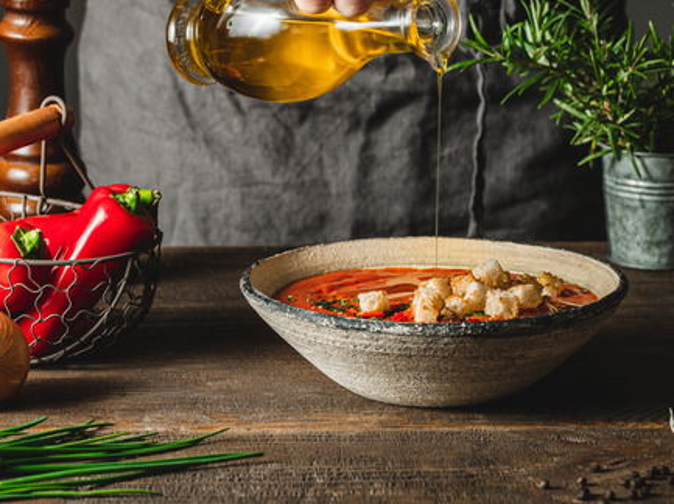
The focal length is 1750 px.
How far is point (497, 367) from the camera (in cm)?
90.6
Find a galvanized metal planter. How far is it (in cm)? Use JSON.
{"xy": [660, 207], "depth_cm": 117.8}
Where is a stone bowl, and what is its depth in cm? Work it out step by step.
Position in the image: (433, 346)
Edges: (252, 308), (601, 324)
Size in pixels = sqrt((601 - 252)^2 + (324 - 308)^2) = 349 px
Physical size ≈ 18.2 cm
Depth = focal length * physical size / size in pixels = 1750 * 18.2 / 349 = 91.3 cm
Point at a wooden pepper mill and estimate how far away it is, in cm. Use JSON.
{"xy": [35, 49], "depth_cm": 118.2}
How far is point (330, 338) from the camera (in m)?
0.905
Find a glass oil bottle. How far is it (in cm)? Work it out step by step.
Position in the image: (301, 41)
Edges: (167, 41), (459, 31)
Size in pixels = sqrt((459 - 167)^2 + (41 - 31)^2) = 292 px
Physical size ≈ 17.9 cm
Depth = focal length * physical size / size in pixels = 1750 * 17.9 / 292 = 107.3 cm
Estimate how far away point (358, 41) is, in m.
1.068
